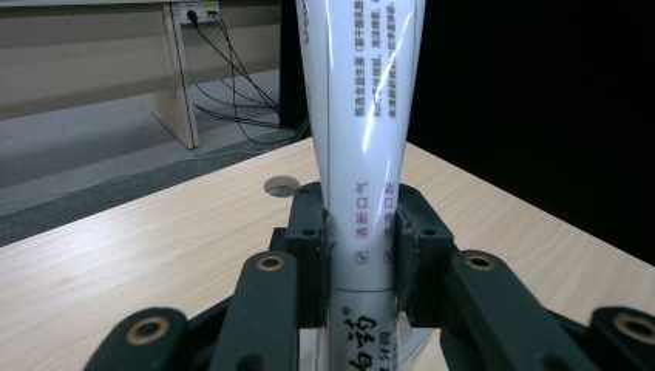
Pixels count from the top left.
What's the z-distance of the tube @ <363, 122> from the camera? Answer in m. 0.076 meters, roughly.
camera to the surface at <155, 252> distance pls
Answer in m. 0.348 meters.
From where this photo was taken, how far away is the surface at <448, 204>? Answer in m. Somewhere near 0.457 meters.
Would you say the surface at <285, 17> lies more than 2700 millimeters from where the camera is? no
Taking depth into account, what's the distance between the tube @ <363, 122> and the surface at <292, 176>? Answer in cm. Roughly 41.1 centimeters in a straight line.
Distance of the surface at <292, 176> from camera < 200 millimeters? no
